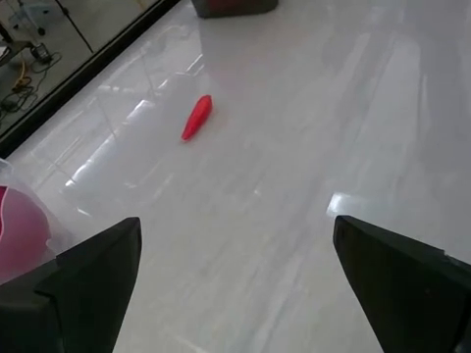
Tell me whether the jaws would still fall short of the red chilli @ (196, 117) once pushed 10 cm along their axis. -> yes
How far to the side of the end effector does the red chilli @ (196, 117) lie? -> left: 0.021 m
